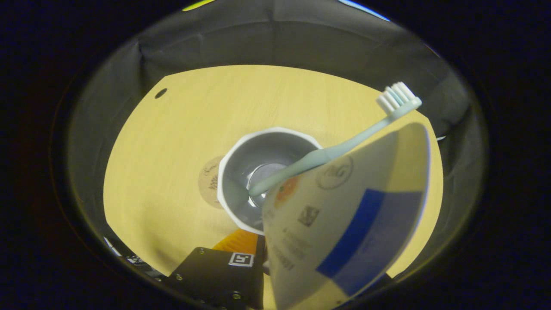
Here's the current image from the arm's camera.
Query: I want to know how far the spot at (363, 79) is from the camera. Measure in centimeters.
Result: 33.0 centimeters.
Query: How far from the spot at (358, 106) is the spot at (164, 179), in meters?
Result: 0.468 meters.
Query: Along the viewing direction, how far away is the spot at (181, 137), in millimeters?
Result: 238 millimeters.
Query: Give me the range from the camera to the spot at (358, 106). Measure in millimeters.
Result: 269 millimeters.
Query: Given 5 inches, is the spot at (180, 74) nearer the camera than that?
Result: No.
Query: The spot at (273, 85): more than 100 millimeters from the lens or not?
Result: Yes.
